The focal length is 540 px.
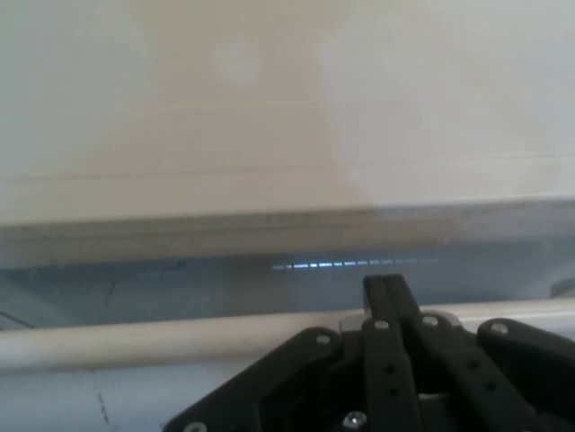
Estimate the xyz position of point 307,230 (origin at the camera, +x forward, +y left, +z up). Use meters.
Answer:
(0.268, -0.010, -0.008)

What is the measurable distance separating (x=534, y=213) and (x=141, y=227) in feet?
0.628

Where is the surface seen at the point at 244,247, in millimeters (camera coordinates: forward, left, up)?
(275, 22, -16)

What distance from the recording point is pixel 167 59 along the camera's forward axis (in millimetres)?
282

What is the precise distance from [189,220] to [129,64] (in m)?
0.090

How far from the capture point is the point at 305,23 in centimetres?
29.2

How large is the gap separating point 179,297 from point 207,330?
1.016 feet

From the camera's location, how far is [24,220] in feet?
0.815

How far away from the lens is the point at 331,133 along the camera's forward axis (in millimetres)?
270

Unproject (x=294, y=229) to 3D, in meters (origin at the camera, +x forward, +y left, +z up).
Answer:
(0.267, -0.003, -0.007)

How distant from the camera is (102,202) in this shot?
0.829ft

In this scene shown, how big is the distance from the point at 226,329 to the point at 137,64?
0.479ft

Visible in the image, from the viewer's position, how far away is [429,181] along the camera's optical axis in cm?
26.4

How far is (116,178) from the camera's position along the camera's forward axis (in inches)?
10.12

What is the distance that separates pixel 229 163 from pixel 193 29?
8.0 cm

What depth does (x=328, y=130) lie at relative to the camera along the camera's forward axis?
0.888ft

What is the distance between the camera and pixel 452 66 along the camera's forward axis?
28.7 centimetres

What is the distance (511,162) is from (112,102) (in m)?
0.200
